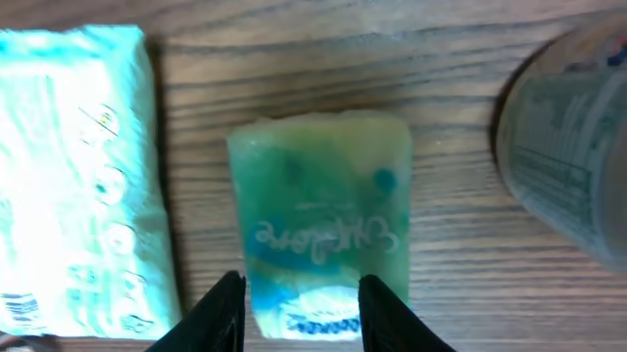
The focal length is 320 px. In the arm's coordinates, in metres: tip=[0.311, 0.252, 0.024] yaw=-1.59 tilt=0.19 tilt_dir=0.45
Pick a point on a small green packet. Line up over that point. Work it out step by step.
Small green packet: at (318, 215)
Spot straight below the gripper: (310, 286)
Offset right in the image ≈ 0.002 m
Offset up in the image ≈ 0.023 m
Image right, in the arm's axes = (cos(yaw), sin(yaw)) = (cos(-1.59), sin(-1.59)) = (-0.019, -1.000)
Image up, in the arm's axes = (-sin(yaw), cos(yaw)) = (1.000, -0.019)
Move = offset right * image right + offset up * image up = 0.002 * (-0.019, -1.000) + 0.023 * (1.000, -0.019) = (0.023, -0.002) m
Goal = tip + move = (0.311, 0.252) + (0.023, -0.002) = (0.334, 0.250) m
Distance to move = sqrt(0.023^2 + (-0.002)^2) = 0.023 m
Lined up before the move (within 0.02 m)? 0.023 >= 0.02, so no
